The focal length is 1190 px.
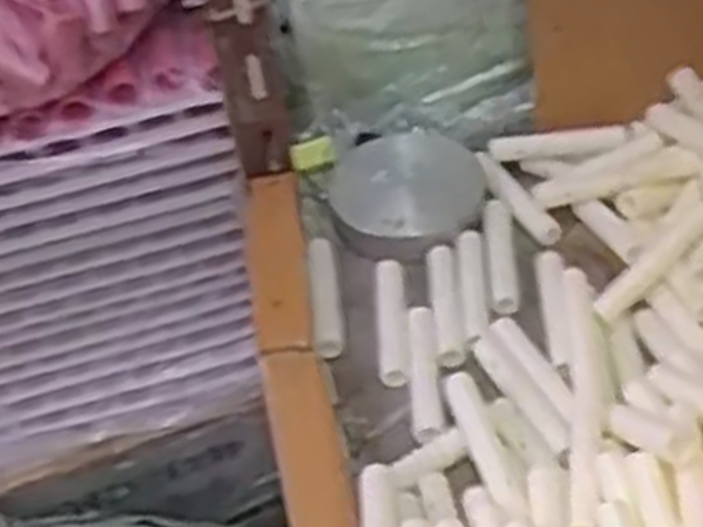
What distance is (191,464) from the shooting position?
36.31 inches

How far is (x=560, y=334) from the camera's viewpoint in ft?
1.933

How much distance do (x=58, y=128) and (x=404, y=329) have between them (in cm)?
26.1

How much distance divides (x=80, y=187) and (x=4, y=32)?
0.104 meters

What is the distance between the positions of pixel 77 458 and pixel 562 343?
0.425m

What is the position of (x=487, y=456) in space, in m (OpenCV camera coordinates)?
(0.062, 0.087, 0.540)

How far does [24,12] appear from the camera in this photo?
69.1cm

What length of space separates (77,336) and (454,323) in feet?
1.089

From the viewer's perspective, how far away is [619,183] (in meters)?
0.645

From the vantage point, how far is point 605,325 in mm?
588

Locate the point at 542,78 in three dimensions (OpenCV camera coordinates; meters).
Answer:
(0.112, -0.108, 0.686)

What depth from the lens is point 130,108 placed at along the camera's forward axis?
2.402 ft

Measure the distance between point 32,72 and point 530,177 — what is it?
296 millimetres

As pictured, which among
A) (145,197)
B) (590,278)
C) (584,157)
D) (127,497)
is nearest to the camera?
(590,278)

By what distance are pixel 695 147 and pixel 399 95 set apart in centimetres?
20.0

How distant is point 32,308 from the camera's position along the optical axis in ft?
2.648

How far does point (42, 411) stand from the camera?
868mm

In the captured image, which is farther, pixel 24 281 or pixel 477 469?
pixel 24 281

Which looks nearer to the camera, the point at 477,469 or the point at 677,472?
the point at 677,472

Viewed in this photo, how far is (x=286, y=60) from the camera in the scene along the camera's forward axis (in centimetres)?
72.3

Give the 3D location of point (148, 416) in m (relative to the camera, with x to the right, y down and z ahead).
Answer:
(-0.145, 0.110, 0.878)

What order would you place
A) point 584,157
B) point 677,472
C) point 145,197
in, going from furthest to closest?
point 145,197 → point 584,157 → point 677,472
